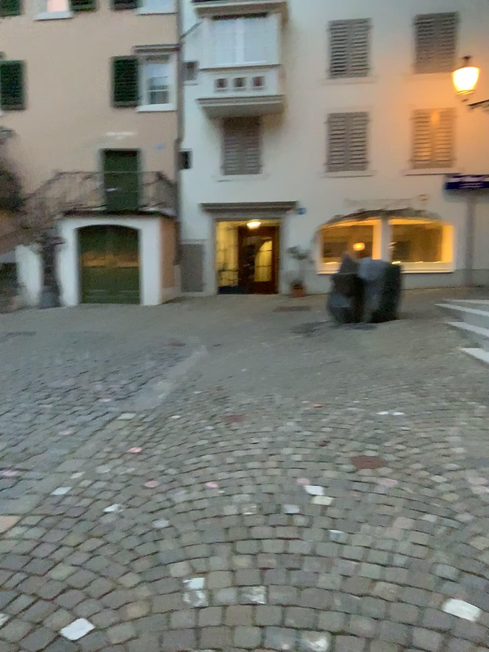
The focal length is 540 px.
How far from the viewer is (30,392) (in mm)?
4918

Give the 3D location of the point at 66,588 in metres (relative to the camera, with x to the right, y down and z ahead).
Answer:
(-0.68, 1.03, 2.06)

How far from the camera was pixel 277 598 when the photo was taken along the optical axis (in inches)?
78.0

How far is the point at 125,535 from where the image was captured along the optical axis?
2.43 meters

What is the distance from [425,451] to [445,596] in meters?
1.40

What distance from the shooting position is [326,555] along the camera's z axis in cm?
223

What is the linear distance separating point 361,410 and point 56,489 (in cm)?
230

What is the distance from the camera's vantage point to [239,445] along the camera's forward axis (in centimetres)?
352

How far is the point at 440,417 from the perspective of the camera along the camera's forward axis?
12.8 feet

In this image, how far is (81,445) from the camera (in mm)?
3596

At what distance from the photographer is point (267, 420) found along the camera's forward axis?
13.2 feet

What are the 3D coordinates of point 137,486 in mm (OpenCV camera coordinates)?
(-574, 908, 2930)

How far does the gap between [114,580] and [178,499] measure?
0.69 meters

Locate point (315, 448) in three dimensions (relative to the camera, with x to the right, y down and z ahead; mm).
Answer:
(458, 819, 3422)

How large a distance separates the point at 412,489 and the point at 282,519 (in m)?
0.75

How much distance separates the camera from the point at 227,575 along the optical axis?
2.11m

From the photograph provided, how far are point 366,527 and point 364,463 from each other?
2.38 feet
